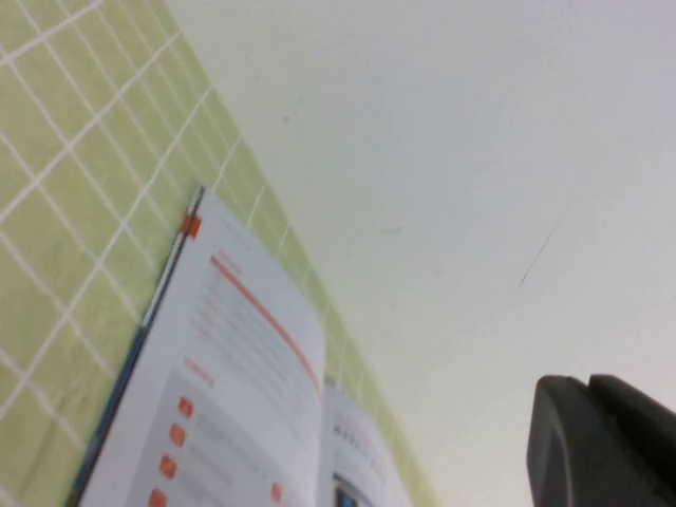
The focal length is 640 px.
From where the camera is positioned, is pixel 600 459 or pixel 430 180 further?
pixel 430 180

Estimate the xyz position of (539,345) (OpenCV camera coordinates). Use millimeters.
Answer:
(226, 92, 707)

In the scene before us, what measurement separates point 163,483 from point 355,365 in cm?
39.2

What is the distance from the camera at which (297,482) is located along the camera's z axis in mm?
441

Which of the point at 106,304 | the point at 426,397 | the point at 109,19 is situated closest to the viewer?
the point at 106,304

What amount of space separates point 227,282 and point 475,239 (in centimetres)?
29.0

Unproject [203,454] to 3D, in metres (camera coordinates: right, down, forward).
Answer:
(-0.071, 0.105, 0.349)

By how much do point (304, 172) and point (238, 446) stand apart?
293mm

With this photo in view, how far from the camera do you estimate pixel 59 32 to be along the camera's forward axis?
0.37 m

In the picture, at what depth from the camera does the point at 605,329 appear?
688 mm

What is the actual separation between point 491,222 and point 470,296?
90 mm

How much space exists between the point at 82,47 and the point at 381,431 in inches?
19.13

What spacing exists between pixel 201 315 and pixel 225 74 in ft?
0.82

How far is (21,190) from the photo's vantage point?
0.29 meters

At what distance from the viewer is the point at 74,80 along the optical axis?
0.37 m

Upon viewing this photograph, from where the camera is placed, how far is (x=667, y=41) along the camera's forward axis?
1.748ft

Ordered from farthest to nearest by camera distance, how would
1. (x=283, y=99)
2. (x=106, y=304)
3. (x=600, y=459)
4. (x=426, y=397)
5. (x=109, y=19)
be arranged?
1. (x=426, y=397)
2. (x=283, y=99)
3. (x=109, y=19)
4. (x=106, y=304)
5. (x=600, y=459)

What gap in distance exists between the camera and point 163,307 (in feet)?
1.19

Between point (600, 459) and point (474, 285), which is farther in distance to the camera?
point (474, 285)

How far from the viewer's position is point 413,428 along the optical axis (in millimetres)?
789

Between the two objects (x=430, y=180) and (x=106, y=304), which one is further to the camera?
(x=430, y=180)

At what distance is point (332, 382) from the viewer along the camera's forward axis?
1.926 ft

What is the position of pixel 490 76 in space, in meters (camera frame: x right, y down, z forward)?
(0.135, -0.160, 0.552)
